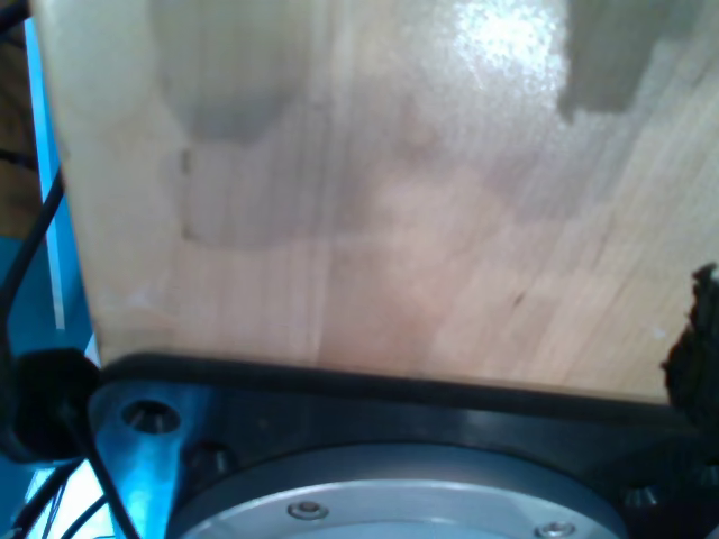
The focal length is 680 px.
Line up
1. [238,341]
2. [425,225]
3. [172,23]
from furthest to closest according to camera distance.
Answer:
[238,341]
[425,225]
[172,23]

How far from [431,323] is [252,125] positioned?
0.052m

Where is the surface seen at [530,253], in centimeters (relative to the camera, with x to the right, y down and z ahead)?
(3.0, -0.4, 11.7)

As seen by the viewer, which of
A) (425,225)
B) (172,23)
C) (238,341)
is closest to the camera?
(172,23)

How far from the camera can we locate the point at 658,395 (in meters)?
0.143

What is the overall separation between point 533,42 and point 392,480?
8.5 cm

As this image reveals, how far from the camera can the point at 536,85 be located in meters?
0.096

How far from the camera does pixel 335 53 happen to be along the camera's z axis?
93 mm

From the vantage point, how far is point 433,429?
14.2 cm

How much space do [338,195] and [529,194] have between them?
1.19 inches

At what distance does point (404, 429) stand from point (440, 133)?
0.067 meters

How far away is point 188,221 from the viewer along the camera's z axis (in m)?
0.113

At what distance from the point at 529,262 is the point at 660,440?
56 millimetres

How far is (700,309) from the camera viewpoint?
129 millimetres

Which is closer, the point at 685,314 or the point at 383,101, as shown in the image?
the point at 383,101

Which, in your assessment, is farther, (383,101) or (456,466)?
(456,466)

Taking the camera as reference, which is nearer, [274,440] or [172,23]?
[172,23]

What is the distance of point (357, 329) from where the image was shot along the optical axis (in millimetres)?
130

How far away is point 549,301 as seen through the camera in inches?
4.90

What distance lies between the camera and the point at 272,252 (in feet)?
0.384

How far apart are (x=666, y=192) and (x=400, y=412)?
0.065 meters

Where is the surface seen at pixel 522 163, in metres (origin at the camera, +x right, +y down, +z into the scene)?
(0.025, -0.017, 0.104)

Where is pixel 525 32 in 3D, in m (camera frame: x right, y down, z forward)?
(0.022, -0.032, 0.091)
